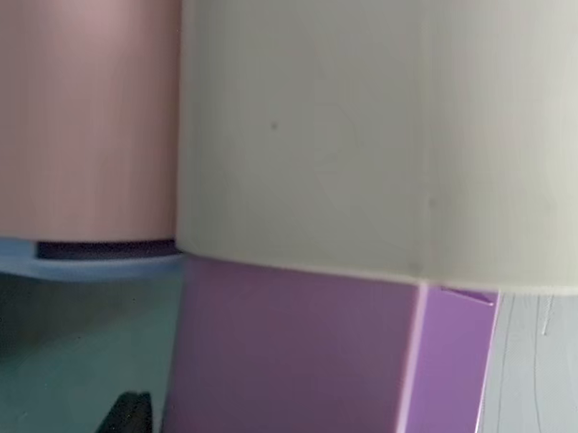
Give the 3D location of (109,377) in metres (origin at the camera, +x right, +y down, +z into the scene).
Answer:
(-0.100, 0.082, 0.267)

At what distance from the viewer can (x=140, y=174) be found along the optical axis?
0.273 feet

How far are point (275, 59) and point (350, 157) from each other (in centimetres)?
1.6

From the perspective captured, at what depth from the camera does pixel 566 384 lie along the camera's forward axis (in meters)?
0.667

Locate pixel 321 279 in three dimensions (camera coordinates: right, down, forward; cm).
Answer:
(0.4, 0.8, 6.7)

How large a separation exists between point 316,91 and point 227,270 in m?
0.027

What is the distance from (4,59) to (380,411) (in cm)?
8.0

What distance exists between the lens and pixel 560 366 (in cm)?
66.9

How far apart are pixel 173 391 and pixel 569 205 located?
60mm

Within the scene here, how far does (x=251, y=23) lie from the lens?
0.212 ft

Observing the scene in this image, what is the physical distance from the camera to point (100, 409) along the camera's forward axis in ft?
0.862

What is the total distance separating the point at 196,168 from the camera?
0.072m

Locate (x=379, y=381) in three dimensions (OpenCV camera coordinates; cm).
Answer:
(1.1, 1.9, 6.6)

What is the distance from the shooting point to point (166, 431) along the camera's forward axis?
0.077 m

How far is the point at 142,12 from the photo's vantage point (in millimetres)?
79

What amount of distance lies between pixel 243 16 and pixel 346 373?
47 mm

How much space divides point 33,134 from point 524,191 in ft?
0.249

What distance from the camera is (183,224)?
0.246ft
